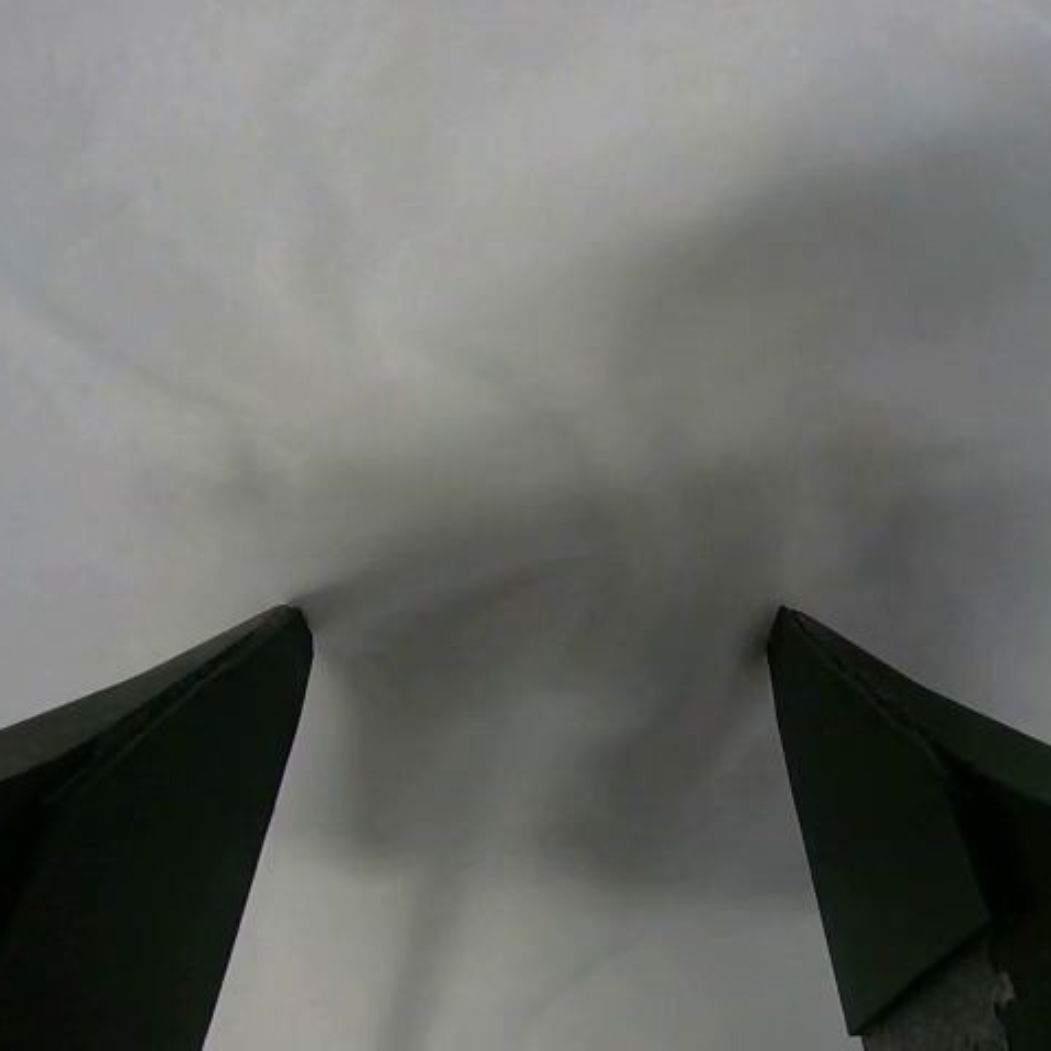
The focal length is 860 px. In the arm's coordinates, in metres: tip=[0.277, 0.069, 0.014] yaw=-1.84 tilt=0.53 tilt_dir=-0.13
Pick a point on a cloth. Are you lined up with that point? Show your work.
Cloth: pixel (530, 436)
Spot straight below the gripper: (540, 622)
Error right in the image ~ -0.001 m
Error up in the image ~ 0.034 m
Image right, in the arm's axes = (cos(yaw), sin(yaw)) = (cos(-1.84), sin(-1.84)) = (-0.266, -0.964)
Image up, in the arm's axes = (-sin(yaw), cos(yaw)) = (0.964, -0.266)
Move = error right * image right + error up * image up = -0.001 * (-0.266, -0.964) + 0.034 * (0.964, -0.266) = (0.033, -0.008) m
Target = tip + move = (0.277, 0.069) + (0.033, -0.008) = (0.310, 0.061) m
Length of the move = sqrt(0.033**2 + (-0.008)**2) = 0.034 m
Lined up (within 0.02 m)? 0.034 >= 0.02, so no
